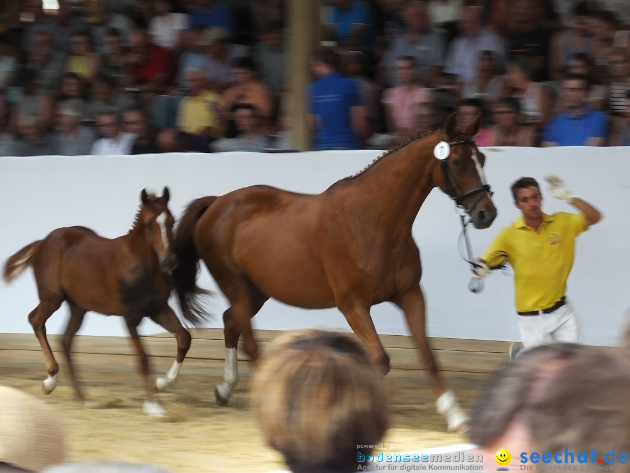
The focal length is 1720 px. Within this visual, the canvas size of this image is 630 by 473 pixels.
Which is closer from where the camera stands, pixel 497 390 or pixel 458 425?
pixel 497 390

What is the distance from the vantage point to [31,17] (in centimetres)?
1908

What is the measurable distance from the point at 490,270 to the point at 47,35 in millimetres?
8389

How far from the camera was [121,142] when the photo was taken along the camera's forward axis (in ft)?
48.6

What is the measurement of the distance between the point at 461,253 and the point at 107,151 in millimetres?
4298

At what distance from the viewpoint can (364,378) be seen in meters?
2.96

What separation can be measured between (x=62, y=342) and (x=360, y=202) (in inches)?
127

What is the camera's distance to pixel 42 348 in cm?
1277

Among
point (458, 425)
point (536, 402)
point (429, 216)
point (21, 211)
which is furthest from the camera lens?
point (21, 211)

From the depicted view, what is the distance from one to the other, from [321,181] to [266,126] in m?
1.45

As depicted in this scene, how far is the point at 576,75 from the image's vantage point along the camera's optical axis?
11.9m

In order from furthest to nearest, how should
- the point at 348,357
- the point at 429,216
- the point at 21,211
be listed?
1. the point at 21,211
2. the point at 429,216
3. the point at 348,357

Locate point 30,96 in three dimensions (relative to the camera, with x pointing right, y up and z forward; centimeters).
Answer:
(-279, 138, 1692)

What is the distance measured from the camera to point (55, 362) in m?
12.7

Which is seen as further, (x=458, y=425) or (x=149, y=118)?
(x=149, y=118)

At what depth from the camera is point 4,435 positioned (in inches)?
114

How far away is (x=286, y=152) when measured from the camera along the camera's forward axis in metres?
13.0

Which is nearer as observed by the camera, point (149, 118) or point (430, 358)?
point (430, 358)

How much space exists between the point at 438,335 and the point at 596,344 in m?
1.34

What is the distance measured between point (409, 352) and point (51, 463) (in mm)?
9880

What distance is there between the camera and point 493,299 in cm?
1184

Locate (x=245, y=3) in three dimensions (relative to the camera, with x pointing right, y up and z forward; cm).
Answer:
(-69, 233, 1727)

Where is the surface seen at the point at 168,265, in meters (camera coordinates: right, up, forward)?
(-0.95, -0.19, 11.21)
